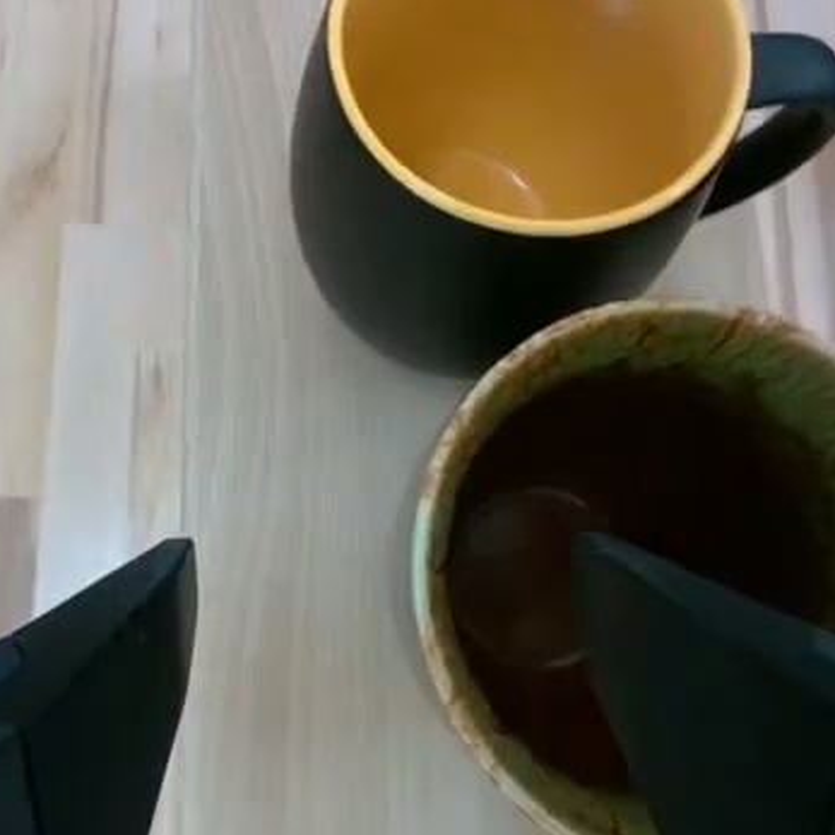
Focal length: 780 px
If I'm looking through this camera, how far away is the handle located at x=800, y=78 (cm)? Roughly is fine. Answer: About 19 centimeters.
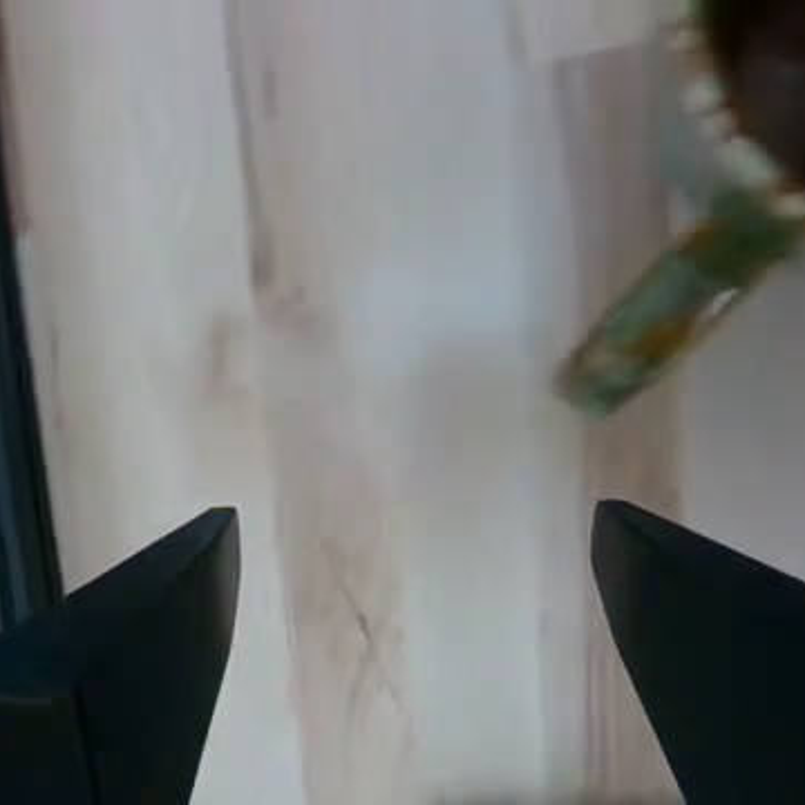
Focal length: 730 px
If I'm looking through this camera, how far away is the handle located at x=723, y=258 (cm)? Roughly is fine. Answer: About 12 centimeters.
